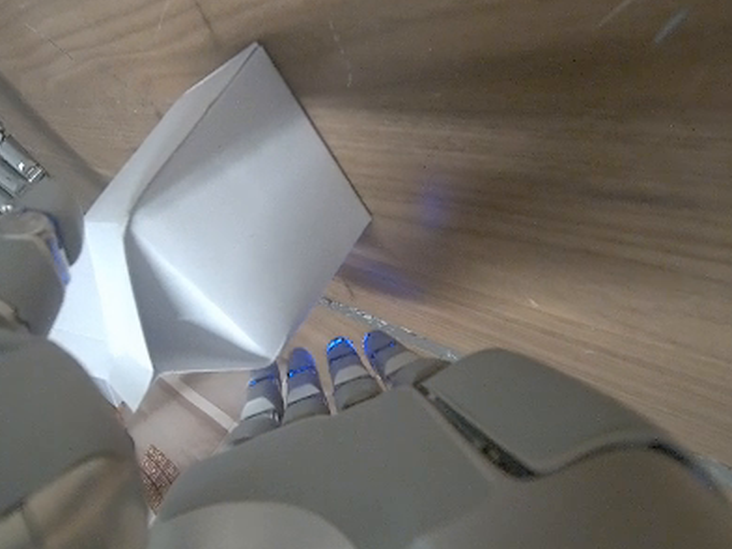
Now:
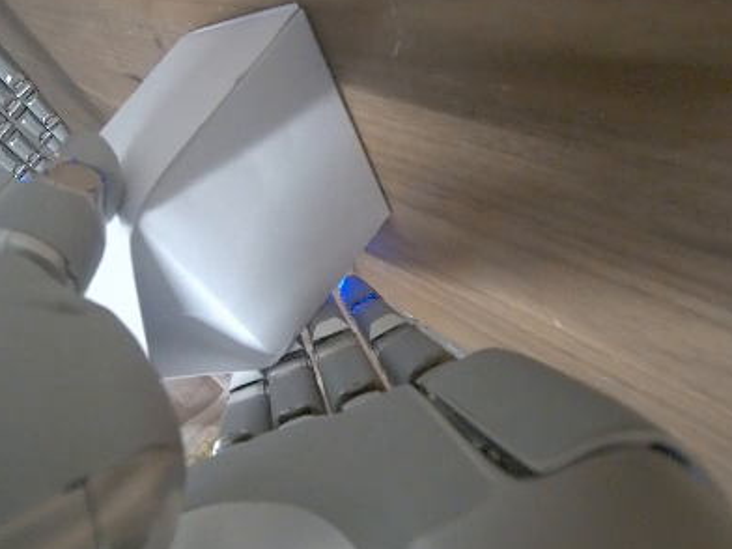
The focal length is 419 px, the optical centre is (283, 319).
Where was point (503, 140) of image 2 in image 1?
[446, 139]
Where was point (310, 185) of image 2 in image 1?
[292, 203]
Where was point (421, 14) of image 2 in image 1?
[362, 48]
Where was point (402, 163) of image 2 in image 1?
[371, 178]
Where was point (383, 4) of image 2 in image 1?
[332, 46]
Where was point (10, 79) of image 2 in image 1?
[22, 166]
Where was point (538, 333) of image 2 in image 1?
[520, 318]
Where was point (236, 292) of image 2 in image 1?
[233, 296]
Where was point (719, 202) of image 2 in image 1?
[621, 155]
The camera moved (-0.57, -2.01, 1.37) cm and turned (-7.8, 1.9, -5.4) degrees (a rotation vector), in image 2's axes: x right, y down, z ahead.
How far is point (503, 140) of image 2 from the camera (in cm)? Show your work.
Same point in image 1: (446, 139)
Lens distortion: small, but non-square pixels can throw off triangulation
Depth by eye ≈ 10.7 cm
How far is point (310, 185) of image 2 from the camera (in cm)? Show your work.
Same point in image 1: (292, 203)
Lens distortion: small, but non-square pixels can throw off triangulation
Depth by eye ≈ 13.2 cm
